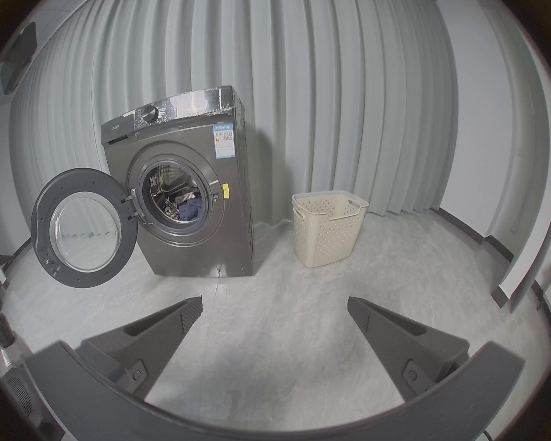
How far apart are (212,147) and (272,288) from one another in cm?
68.2

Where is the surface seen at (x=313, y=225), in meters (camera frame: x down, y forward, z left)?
(0.025, 0.718, -0.179)

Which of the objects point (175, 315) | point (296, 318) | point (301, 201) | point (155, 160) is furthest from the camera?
point (301, 201)

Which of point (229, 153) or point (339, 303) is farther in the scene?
point (339, 303)

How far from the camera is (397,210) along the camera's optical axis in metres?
1.341

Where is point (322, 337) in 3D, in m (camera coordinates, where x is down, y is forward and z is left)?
(0.465, 0.524, -0.190)

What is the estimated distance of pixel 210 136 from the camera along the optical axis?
1.504 ft

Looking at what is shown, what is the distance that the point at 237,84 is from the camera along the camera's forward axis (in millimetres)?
742

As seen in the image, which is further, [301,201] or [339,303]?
[301,201]

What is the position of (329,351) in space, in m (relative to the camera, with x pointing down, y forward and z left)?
(0.495, 0.469, -0.207)

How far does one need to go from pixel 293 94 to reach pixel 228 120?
693 millimetres

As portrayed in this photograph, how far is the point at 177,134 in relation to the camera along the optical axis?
1.433ft

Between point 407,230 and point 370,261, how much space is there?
0.670 m

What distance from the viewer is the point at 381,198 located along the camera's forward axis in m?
1.286

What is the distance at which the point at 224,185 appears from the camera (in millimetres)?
549

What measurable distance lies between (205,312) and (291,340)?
0.399 metres

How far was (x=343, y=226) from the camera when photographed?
762 mm

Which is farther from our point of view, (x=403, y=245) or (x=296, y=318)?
(x=403, y=245)

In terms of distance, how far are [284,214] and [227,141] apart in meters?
0.878

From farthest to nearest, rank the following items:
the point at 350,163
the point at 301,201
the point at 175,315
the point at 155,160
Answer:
1. the point at 350,163
2. the point at 301,201
3. the point at 155,160
4. the point at 175,315

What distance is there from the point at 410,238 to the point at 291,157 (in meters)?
1.162

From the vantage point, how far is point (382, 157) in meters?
1.077

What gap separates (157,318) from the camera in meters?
0.058
